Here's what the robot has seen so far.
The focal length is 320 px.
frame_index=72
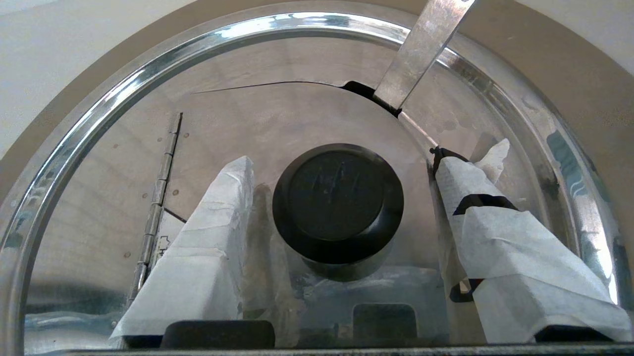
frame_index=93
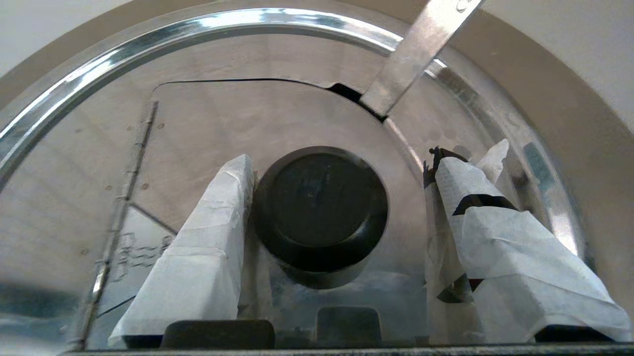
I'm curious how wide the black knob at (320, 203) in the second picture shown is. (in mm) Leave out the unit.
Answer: 44
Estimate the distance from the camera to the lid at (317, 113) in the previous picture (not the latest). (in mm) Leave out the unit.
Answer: 156
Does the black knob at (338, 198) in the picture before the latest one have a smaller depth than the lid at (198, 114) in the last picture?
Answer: Yes.
